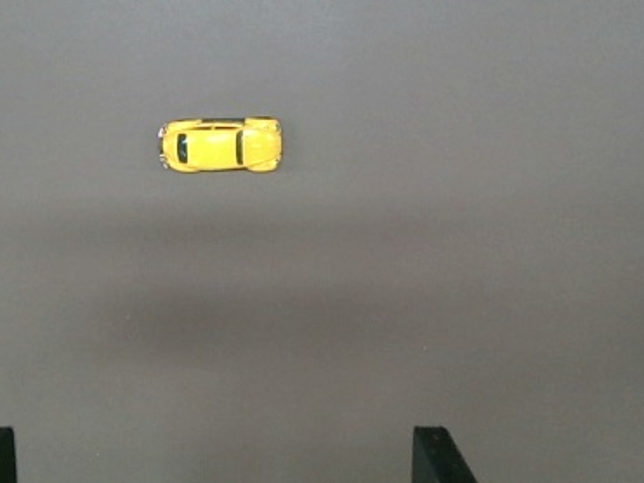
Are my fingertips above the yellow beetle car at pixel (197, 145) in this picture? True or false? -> false
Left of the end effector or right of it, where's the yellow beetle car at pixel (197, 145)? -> left
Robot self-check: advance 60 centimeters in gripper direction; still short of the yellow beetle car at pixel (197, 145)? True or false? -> false
